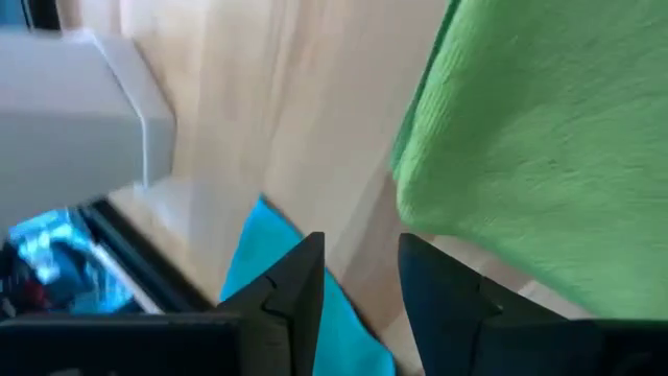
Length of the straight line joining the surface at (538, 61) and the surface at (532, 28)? 1.0 centimeters
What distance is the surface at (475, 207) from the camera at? 13.6 centimeters
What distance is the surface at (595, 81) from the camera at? 9.9 centimeters
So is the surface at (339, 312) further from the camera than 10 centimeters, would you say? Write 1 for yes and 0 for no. 1
